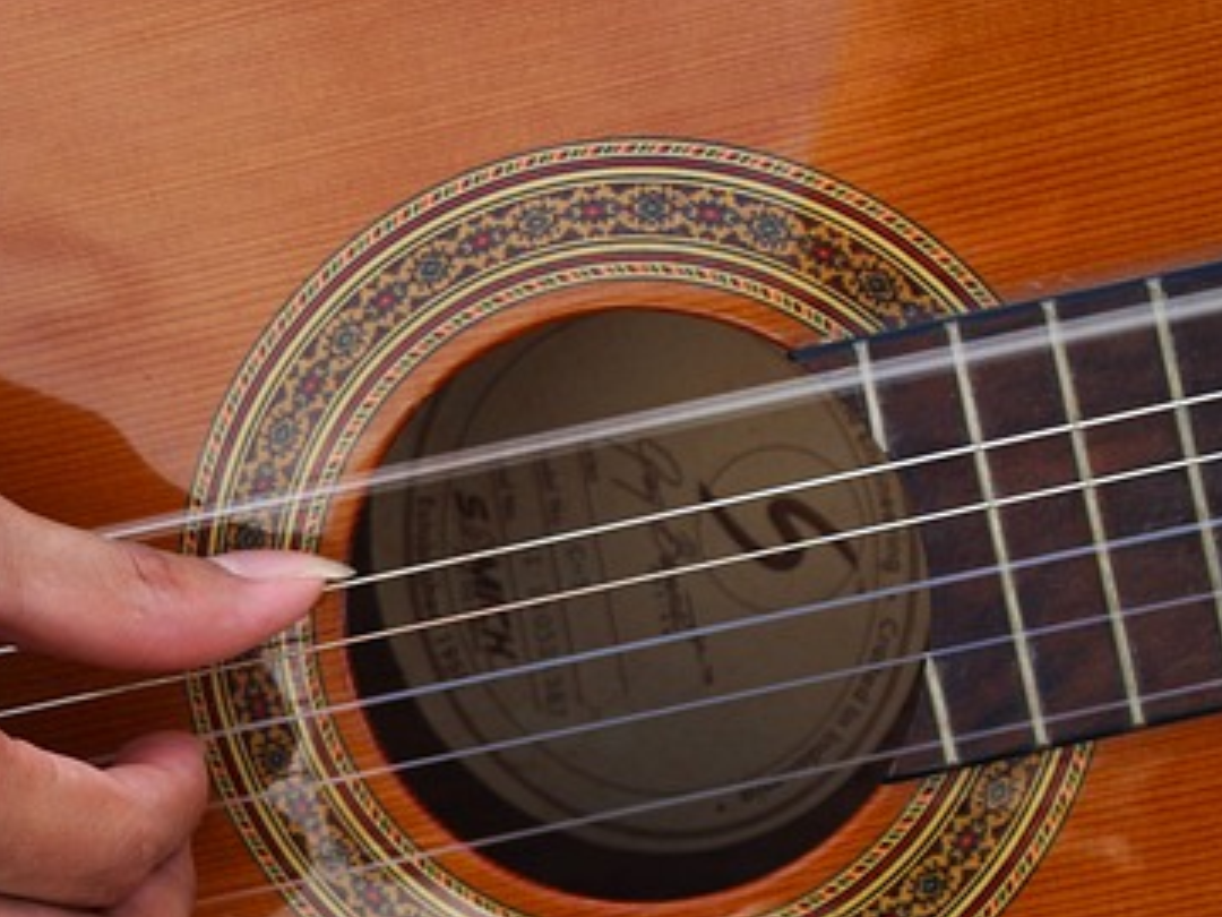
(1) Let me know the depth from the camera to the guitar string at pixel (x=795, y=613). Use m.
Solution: 0.410 meters.
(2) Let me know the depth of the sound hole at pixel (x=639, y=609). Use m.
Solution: 0.422 meters.
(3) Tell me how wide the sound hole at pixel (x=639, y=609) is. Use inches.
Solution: 3.4 inches.
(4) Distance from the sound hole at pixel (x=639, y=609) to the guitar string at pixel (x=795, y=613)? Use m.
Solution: 0.024 meters.
